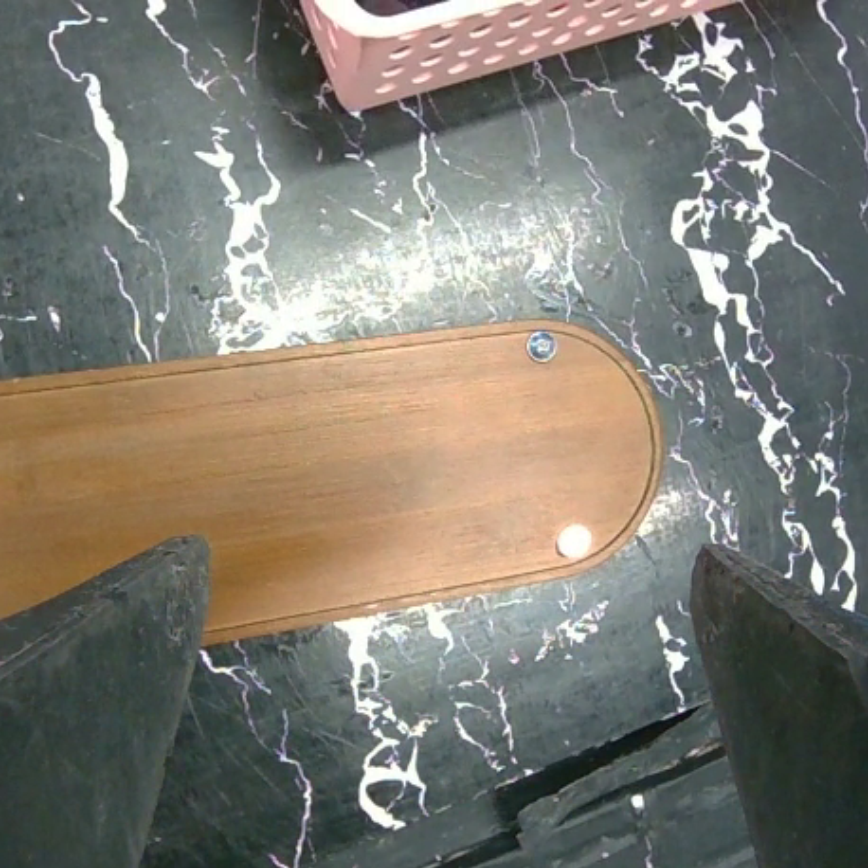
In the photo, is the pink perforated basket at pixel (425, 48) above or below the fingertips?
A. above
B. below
A.

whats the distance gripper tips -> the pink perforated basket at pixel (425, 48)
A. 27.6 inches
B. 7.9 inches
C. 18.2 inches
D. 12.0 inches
B.

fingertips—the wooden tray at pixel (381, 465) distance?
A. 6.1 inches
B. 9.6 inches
A.

